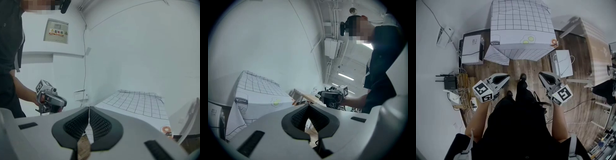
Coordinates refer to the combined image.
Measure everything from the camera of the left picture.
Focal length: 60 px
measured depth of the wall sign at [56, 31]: 76cm
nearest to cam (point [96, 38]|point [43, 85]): Point [43, 85]
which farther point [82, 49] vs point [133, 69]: Point [82, 49]
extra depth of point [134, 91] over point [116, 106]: 30cm
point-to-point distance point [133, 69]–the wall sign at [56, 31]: 157cm
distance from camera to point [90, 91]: 140cm
